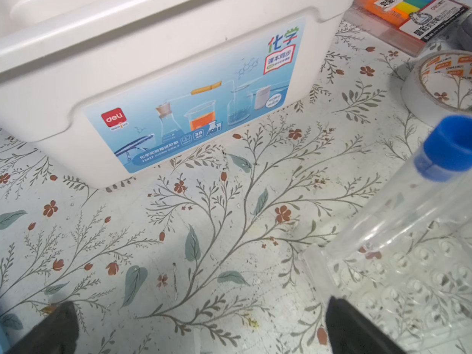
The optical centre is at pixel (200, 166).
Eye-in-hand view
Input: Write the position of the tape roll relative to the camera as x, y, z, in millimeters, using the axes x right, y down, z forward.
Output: (288, -92, 290)
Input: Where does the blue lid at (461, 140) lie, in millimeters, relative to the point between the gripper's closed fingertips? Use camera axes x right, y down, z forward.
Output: (84, -59, -12)
